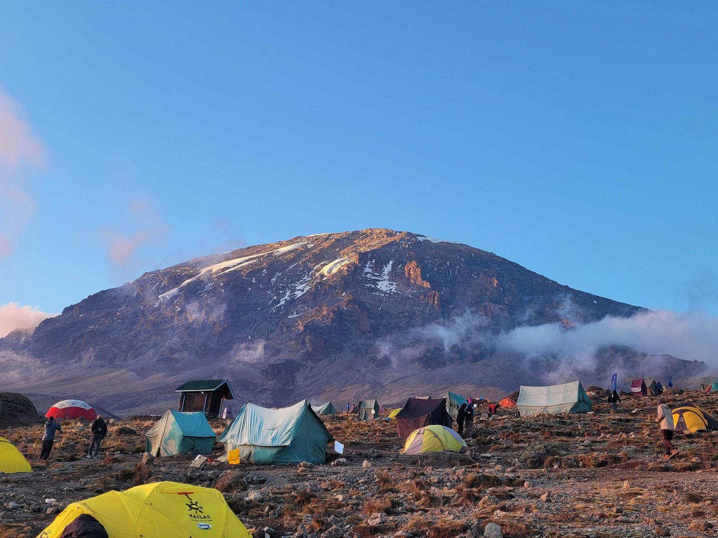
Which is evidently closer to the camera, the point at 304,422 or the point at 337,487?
the point at 337,487

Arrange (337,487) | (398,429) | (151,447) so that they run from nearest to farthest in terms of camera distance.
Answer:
(337,487) < (151,447) < (398,429)

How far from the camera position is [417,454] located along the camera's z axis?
24416mm

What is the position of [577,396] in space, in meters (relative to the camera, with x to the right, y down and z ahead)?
(14.68, 8.56, 42.83)

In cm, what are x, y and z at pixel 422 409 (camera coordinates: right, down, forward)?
(328, 725, 3314)

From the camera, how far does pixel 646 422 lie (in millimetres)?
33131

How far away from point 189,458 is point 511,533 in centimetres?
1725

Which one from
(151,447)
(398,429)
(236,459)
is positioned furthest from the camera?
(398,429)

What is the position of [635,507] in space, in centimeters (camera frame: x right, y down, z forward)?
(530, 457, 1220)

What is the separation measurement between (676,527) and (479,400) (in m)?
47.8

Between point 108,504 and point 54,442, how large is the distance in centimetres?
2298

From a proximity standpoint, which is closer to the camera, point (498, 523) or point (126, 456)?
point (498, 523)

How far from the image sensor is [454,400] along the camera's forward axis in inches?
1695

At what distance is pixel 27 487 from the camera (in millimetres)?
16981

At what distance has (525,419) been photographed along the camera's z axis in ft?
132

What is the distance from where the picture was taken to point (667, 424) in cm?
2018

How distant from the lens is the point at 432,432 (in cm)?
2490

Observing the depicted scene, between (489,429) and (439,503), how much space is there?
22229mm

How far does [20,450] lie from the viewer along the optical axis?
2748cm

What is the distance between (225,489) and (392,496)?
431 centimetres

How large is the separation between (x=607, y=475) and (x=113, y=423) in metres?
38.5

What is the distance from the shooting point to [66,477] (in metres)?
19.2

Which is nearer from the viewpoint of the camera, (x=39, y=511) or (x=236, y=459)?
(x=39, y=511)
